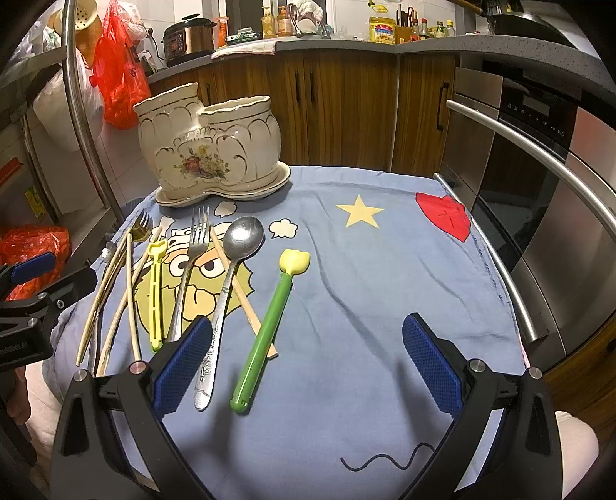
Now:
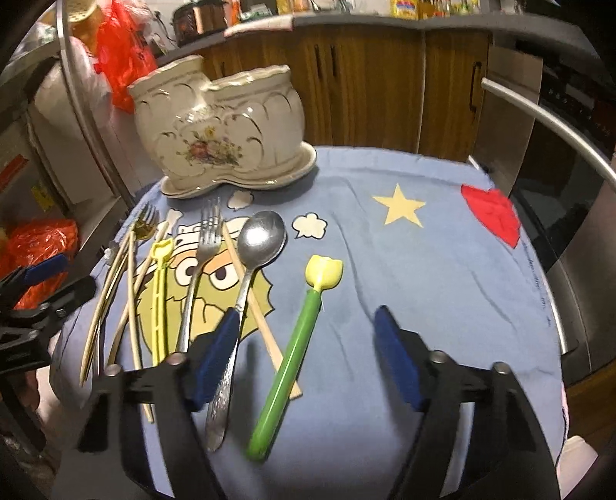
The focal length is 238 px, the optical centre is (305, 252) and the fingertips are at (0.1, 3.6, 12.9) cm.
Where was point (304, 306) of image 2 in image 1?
[278, 287]
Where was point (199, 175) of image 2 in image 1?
[191, 187]
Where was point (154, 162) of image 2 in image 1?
[153, 174]
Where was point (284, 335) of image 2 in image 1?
[262, 310]
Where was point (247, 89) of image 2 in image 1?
[234, 114]
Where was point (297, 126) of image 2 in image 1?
[275, 147]
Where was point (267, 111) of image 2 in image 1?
[251, 134]
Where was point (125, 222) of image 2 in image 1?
[120, 228]
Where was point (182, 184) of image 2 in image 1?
[176, 194]
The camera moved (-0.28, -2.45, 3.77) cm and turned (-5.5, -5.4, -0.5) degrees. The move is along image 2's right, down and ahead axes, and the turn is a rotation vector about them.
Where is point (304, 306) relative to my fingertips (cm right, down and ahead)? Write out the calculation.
Match in image 1: (278, 287)
Lens distortion: small
Without the rotation = (278, 287) rotated by (5.5, 5.4, 0.5) degrees = (301, 264)
Parallax in y = 264 - 306 = -42 px
Pixels from centre = 264 - 252 = 12 px
Depth = (focal length · move down - pixels from centre · move ahead) / parallax = (238 · (-2.45) - 12 · 3.77) / (-42) = (-583.1 - 45.24) / (-42) = -628.34 / (-42) = 15.0 cm
Right of the camera = (x - centre x) · depth / focal length = (304 - 305) · 15.0 / 238 = -0.1 cm
Down from the camera = (y - centre y) · depth / focal length = (306 - 252) · 15.0 / 238 = 3.4 cm
Offset = (right, down, depth) - fingertips = (-0.1, 3.4, 15.0) - (0.1, 3.6, 12.9) = (-0.2, -0.2, 2.1) cm
Between the fingers? no
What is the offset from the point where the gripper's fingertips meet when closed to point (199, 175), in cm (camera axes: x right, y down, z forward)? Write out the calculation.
Match in image 1: (191, 187)
Lens distortion: too large to triangulate
Estimated depth ≈ 22.1 cm
Right of the camera ≈ -11.0 cm
Down from the camera ≈ -8.0 cm
Offset = (right, down, depth) - fingertips = (-11.0, -8.0, 22.1) - (0.1, 3.6, 12.9) = (-11.1, -11.6, 9.2) cm
Between the fingers? no
